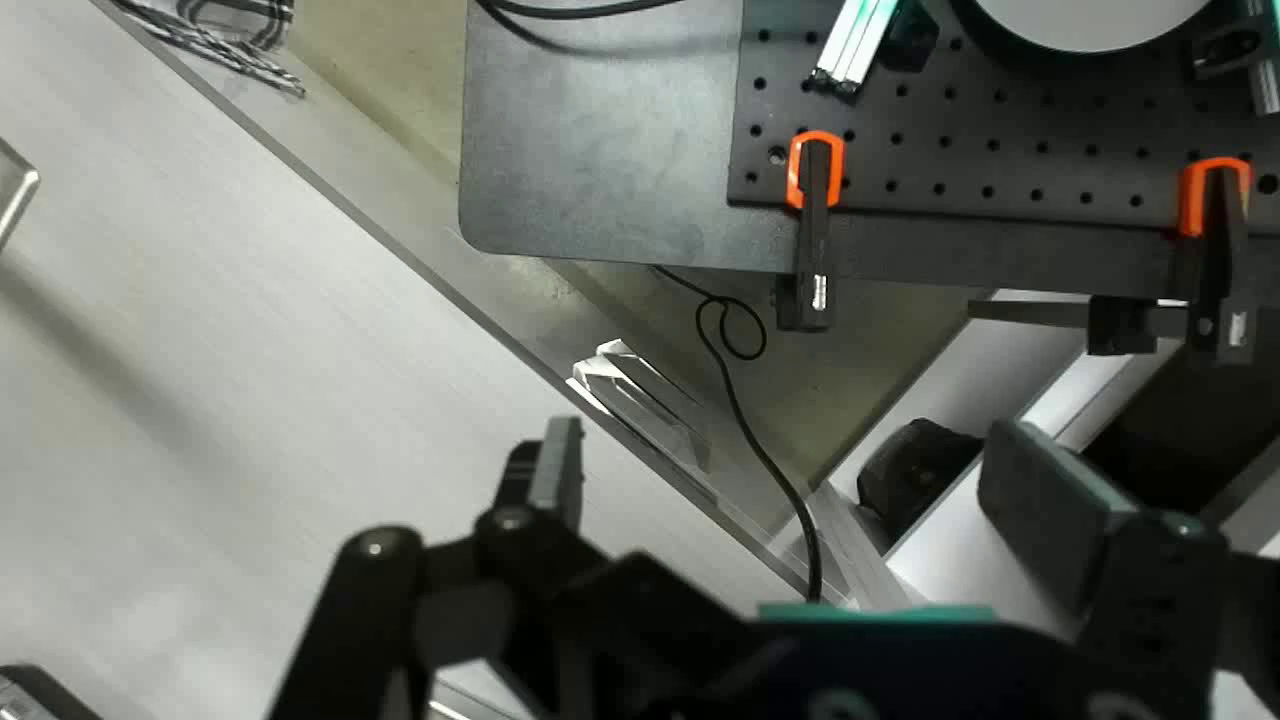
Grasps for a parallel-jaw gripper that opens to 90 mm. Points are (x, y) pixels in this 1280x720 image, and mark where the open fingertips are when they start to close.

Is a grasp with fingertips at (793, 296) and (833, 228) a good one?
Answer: No

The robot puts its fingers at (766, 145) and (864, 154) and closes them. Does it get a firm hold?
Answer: No

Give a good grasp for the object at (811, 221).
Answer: [[777, 226], [848, 231]]

